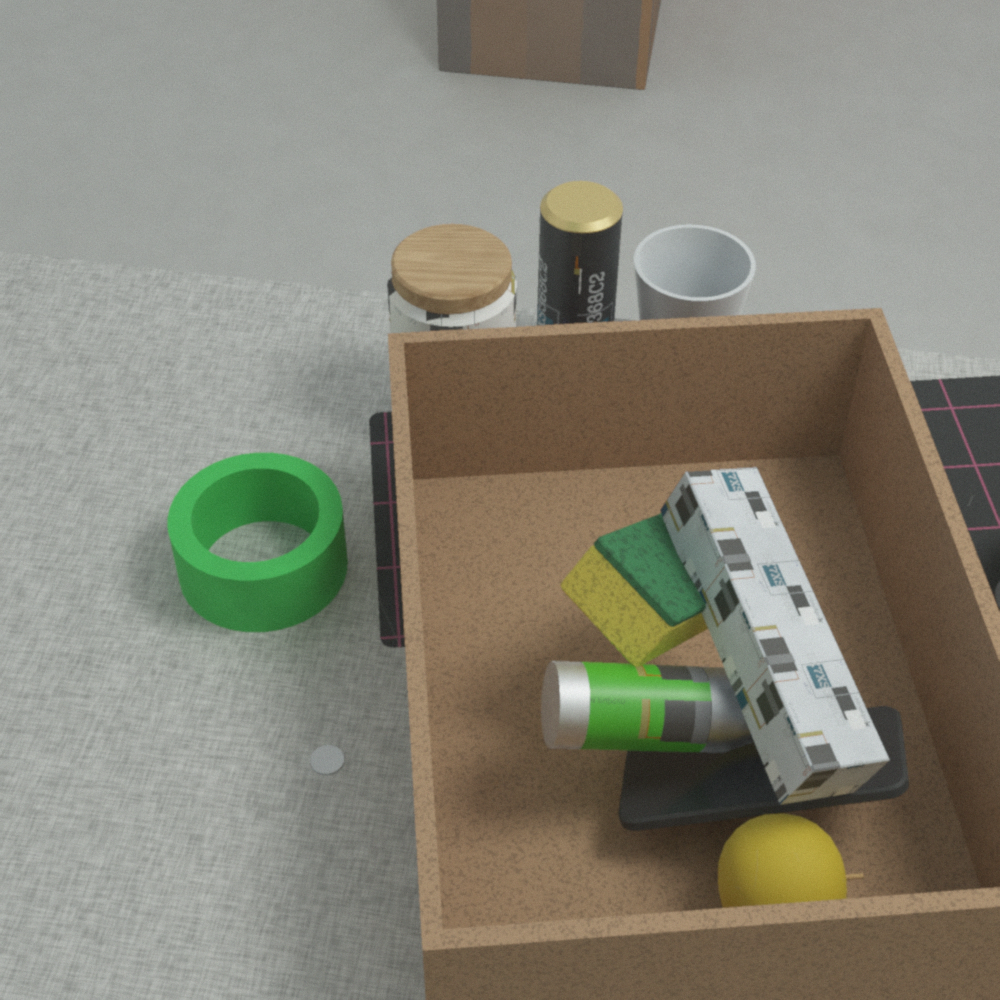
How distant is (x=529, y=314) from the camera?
114.5 centimetres

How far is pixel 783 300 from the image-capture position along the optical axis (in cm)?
224.2

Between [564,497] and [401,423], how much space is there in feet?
0.53

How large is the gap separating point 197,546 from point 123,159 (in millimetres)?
1687

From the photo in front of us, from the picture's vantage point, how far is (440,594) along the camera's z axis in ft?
3.15

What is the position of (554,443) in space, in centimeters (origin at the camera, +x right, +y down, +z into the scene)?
(3.5, -3.6, 101.4)

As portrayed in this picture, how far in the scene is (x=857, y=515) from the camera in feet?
3.31

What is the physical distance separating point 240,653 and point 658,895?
0.28 m

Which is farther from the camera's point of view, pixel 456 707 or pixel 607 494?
pixel 607 494

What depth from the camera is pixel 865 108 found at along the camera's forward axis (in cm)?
257.4

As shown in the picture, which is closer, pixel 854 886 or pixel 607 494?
pixel 854 886

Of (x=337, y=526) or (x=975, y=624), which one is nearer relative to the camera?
(x=975, y=624)

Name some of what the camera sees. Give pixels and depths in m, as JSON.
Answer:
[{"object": "bottle", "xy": [641, 708], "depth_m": 0.797}, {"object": "sponge", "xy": [637, 591], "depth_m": 0.802}]

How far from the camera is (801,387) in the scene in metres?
1.00

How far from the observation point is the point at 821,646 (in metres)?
0.79

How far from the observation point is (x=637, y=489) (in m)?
1.02

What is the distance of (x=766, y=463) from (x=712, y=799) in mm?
295

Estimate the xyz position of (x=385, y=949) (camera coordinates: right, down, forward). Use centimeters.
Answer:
(-5.8, 22.8, 80.5)
